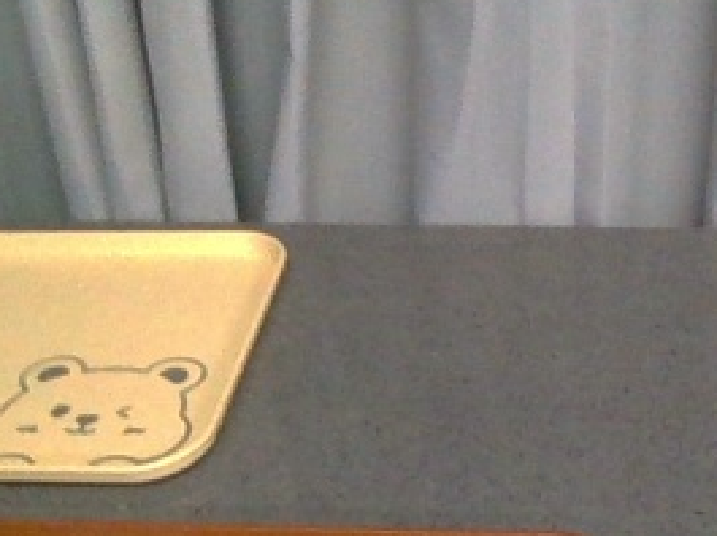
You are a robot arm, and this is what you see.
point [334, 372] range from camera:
56.5 cm
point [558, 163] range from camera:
66.2 cm
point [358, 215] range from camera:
72.6 cm
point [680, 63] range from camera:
63.6 cm
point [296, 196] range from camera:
71.7 cm
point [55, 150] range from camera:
73.1 cm
